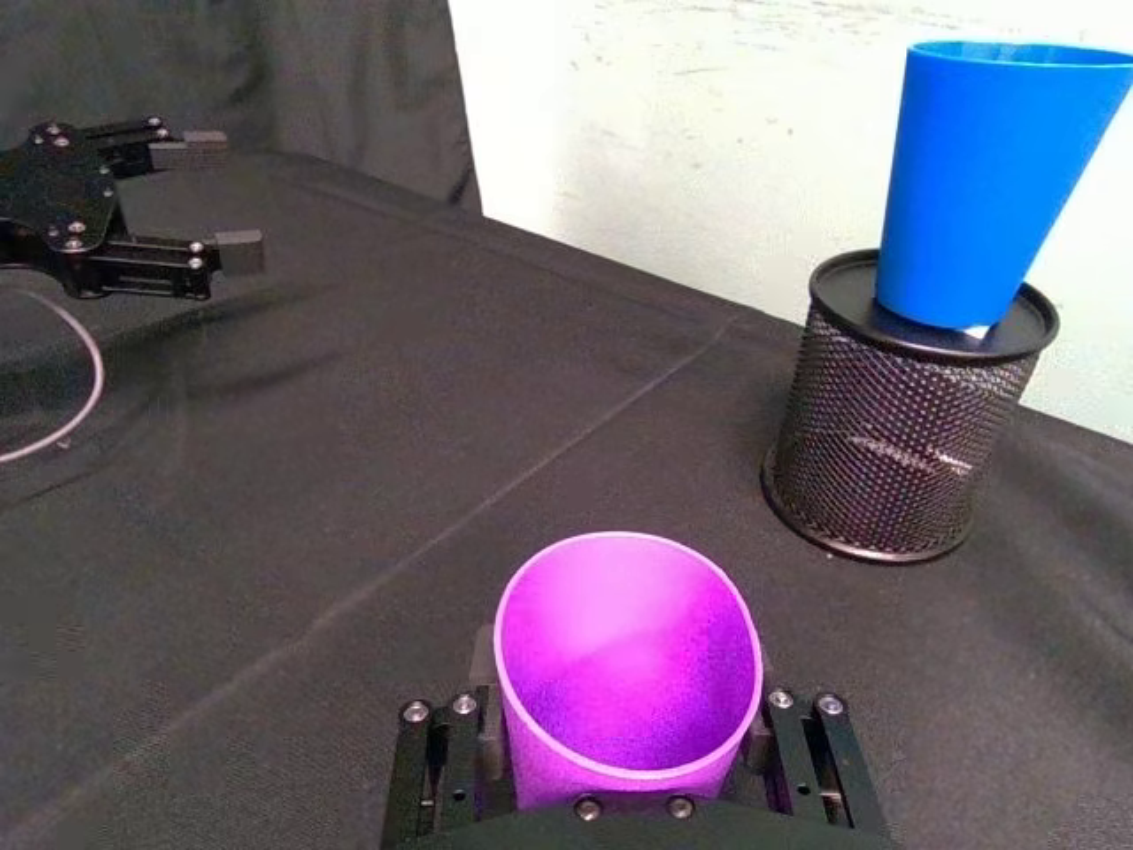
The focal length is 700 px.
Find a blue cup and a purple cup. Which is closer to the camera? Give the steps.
Blue cup: pixel (1001, 128), depth ≈ 19.5 cm
Purple cup: pixel (627, 641), depth ≈ 17.0 cm
Comparison: 17.0 < 19.5
Closer to the camera: purple cup
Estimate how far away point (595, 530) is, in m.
0.29
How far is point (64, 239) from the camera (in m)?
0.27
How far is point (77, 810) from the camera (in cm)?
19.9
